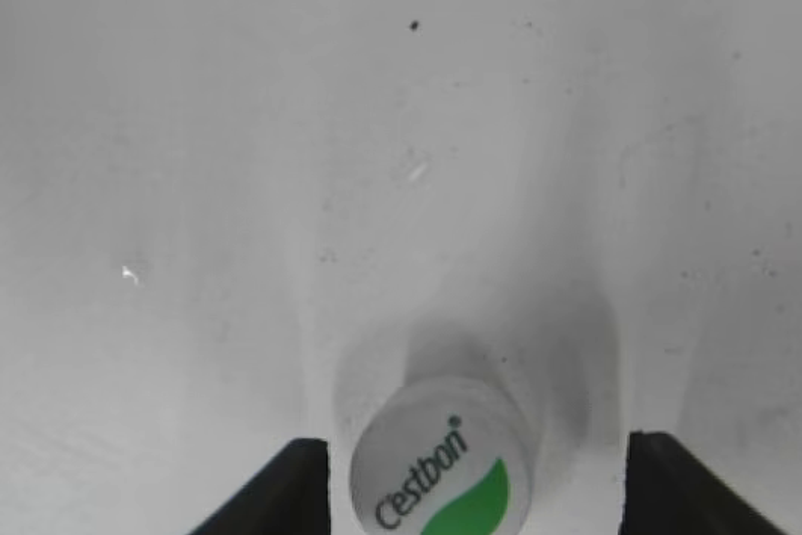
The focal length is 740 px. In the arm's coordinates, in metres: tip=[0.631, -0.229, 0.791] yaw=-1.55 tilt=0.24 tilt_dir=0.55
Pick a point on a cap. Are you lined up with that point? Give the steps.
Cap: at (440, 493)
Going straight down, the gripper lands at: (479, 490)
Gap right in the image ≈ -0.006 m
Gap up in the image ≈ 0.000 m
Image right, in the arm's axes = (cos(yaw), sin(yaw)) = (cos(-1.55), sin(-1.55)) = (0.021, -1.000)
Image up, in the arm's axes = (-sin(yaw), cos(yaw)) = (1.000, 0.021)
Move = gap right × image right + gap up × image up = -0.006 × (0.021, -1.000) + 0.000 × (1.000, 0.021) = (0.000, 0.006) m
Target = tip + move = (0.631, -0.229) + (0.000, 0.006) = (0.631, -0.223) m
Length of the move = √(0.000² + 0.006²) = 0.006 m
Lined up (within 0.02 m)? 0.006 < 0.02, so yes
